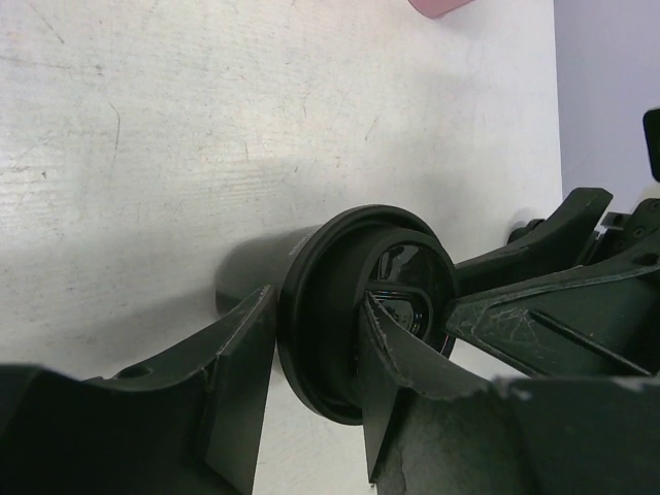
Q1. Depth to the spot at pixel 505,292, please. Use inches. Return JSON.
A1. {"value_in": 6.4}

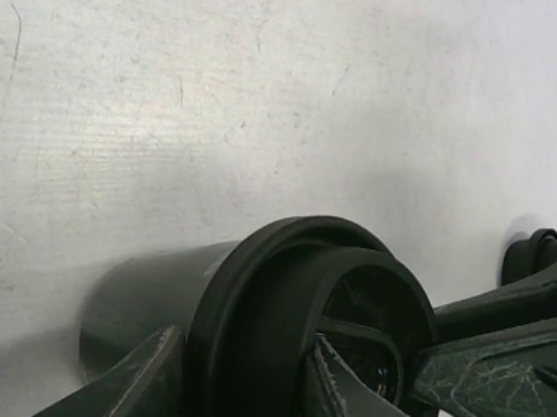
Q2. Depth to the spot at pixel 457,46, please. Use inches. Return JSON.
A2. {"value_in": 16.2}

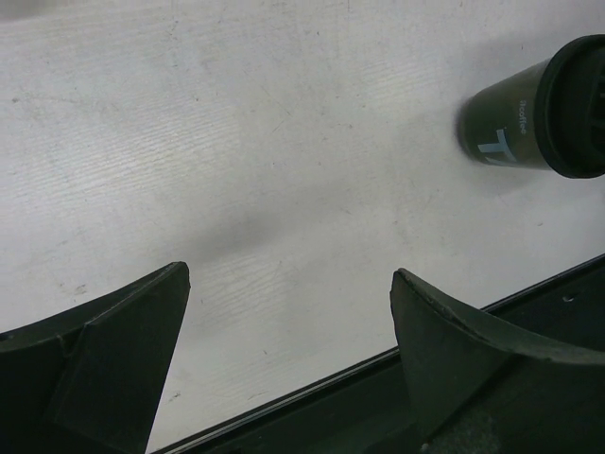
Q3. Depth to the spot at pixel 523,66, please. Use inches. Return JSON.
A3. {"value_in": 13.1}

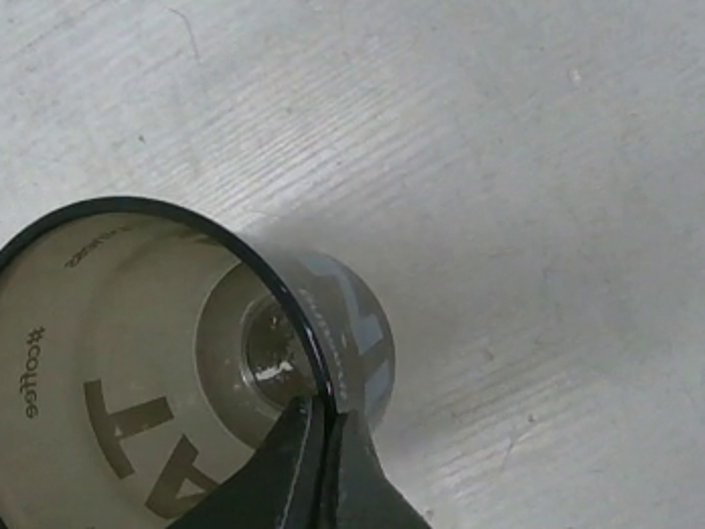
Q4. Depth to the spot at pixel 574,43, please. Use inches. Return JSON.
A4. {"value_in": 10.1}

